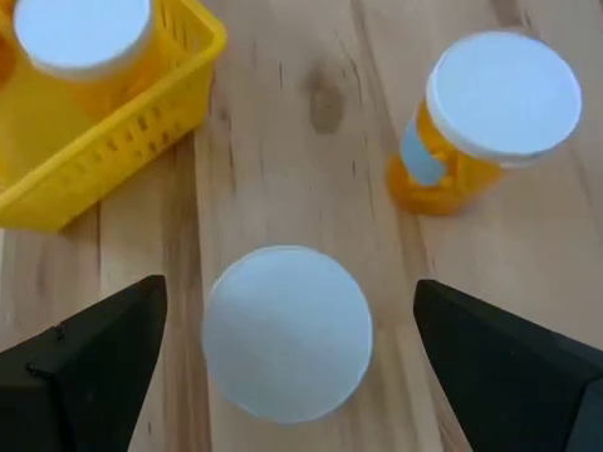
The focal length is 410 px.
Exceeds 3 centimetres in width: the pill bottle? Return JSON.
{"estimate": true}
